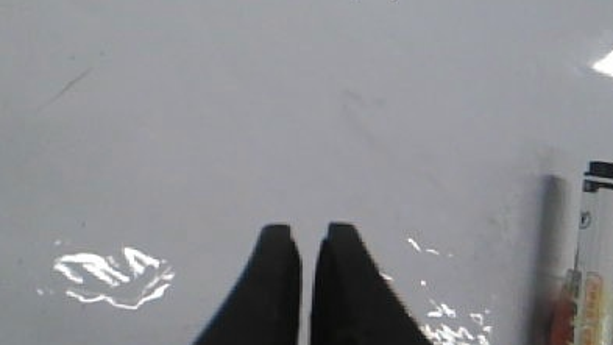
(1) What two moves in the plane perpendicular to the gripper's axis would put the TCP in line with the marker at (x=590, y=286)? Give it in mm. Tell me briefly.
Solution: Go 106 millimetres right and 108 millimetres down.
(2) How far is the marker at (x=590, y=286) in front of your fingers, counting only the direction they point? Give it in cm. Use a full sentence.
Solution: Ignoring sideways offset, the marker at (x=590, y=286) is ahead of the fingertips along the gripper's axis by 14.3 centimetres.
